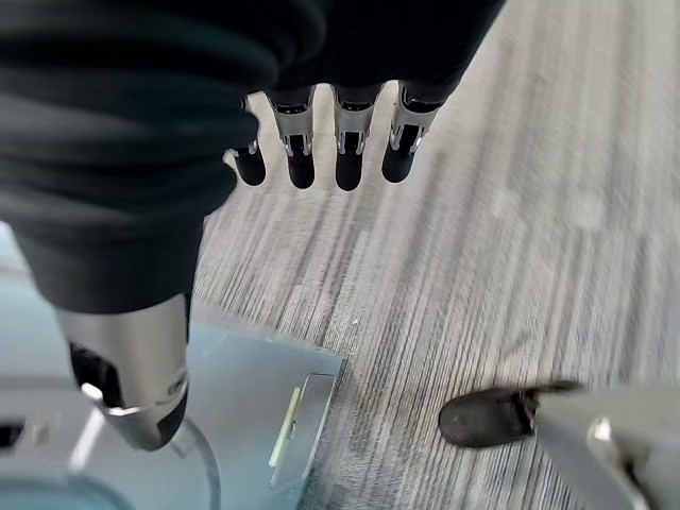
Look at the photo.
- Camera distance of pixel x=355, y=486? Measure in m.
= 0.483
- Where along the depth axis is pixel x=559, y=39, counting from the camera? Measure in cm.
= 59.0
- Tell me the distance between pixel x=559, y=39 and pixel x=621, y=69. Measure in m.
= 0.119
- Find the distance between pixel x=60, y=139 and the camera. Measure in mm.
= 43
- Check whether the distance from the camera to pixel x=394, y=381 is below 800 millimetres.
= yes
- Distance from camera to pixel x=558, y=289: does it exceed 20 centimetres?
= yes
